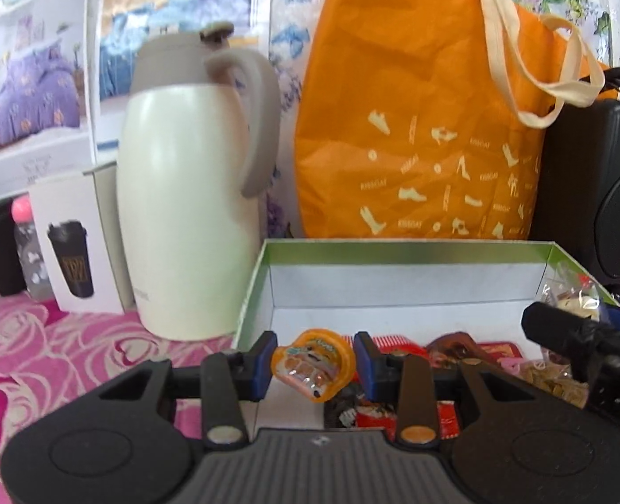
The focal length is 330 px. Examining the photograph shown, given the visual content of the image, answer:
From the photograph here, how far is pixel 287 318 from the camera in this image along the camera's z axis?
0.29m

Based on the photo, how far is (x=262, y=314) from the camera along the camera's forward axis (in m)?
0.24

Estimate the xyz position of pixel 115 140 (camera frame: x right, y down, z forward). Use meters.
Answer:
(-0.222, -0.127, 0.313)

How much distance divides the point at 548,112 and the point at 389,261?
0.23 meters

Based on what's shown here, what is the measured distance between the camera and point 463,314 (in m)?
0.28

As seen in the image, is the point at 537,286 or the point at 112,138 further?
the point at 112,138

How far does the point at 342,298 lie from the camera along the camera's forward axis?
29.0cm

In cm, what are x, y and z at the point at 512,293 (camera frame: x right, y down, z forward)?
(20.3, 4.1, 28.6)

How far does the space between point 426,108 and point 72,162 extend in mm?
397

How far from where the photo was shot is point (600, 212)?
0.21 meters

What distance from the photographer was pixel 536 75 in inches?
9.82

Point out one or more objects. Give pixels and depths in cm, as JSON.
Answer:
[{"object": "pink rose cloth", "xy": [48, 354], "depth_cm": 21.8}, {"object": "orange jelly cup", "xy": [313, 365], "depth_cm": 13.4}, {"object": "cup carton", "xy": [74, 252], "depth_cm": 26.6}, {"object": "cream thermos jug", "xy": [185, 212], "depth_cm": 23.5}, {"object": "orange tote bag", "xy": [424, 132], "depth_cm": 26.4}]

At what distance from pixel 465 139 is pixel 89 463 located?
1.077 feet

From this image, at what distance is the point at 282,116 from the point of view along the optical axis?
315 millimetres

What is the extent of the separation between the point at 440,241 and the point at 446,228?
0.124 feet

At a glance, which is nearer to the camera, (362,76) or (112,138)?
(362,76)

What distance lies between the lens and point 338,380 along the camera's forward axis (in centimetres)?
13.4

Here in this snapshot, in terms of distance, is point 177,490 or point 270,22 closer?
point 177,490
